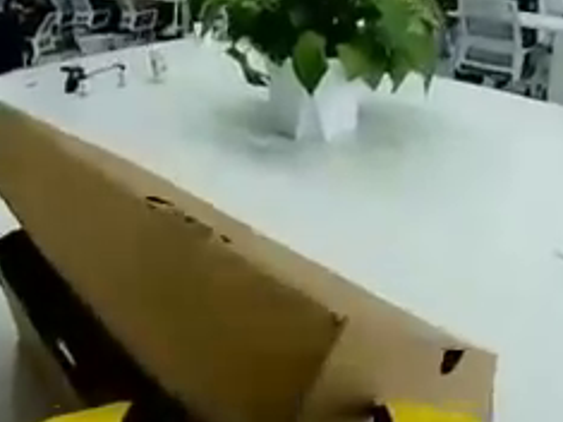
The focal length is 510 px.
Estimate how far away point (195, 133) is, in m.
0.815
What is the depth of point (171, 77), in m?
1.219
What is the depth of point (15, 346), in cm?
35.2
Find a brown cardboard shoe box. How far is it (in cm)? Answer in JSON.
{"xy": [147, 298], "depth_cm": 13.1}
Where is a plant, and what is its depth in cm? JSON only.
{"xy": [312, 5], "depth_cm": 62.8}
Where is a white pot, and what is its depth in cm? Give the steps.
Location: (329, 113)
Opposite edges: (271, 100), (360, 100)
Apparent size = 360 - 271 = 89 px
Actual size: about 13.7 cm
Distance from the camera = focal length * actual size / apparent size = 510 * 13.7 / 89 = 78.5 cm
